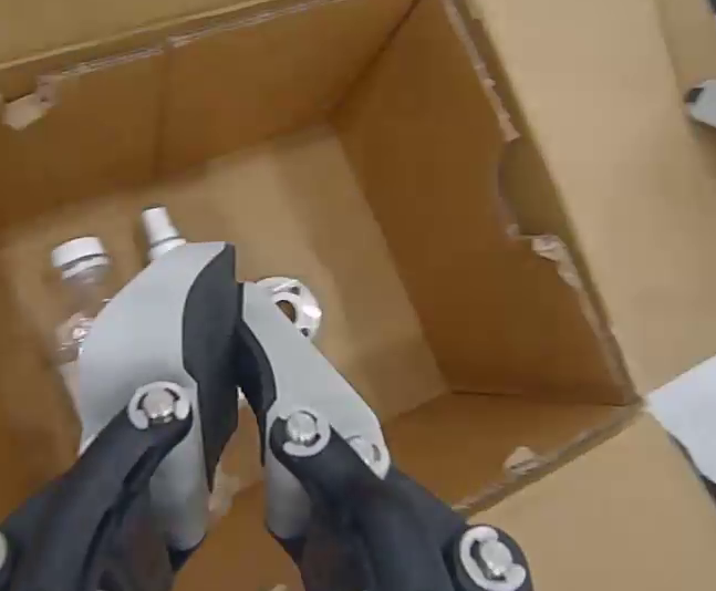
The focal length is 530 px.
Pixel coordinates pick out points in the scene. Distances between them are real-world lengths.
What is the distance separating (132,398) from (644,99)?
30.8 centimetres

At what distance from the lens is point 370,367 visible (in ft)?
1.29

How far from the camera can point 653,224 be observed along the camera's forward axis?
29.7 cm

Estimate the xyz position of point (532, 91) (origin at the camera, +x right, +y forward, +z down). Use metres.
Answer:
(0.085, 0.282, -0.101)

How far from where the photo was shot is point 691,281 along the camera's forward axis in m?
0.30

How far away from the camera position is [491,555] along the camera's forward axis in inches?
3.10

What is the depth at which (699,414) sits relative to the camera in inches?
54.13

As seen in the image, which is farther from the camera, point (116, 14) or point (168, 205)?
point (168, 205)

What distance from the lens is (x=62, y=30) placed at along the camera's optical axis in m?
0.19

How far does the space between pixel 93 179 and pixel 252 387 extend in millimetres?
257

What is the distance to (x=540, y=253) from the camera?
29.1cm

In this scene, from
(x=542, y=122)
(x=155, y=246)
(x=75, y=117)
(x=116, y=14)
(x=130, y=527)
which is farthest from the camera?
(x=155, y=246)

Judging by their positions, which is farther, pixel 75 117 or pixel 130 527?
pixel 75 117

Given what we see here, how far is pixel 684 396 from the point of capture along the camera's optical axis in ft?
4.50

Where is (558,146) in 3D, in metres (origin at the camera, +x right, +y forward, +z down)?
(0.097, 0.283, -0.073)

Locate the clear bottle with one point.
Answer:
(78, 270)

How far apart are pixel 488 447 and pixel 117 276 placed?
9.67 inches

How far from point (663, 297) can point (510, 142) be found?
10.7 centimetres

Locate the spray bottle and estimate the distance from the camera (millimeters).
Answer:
(159, 229), 331 millimeters
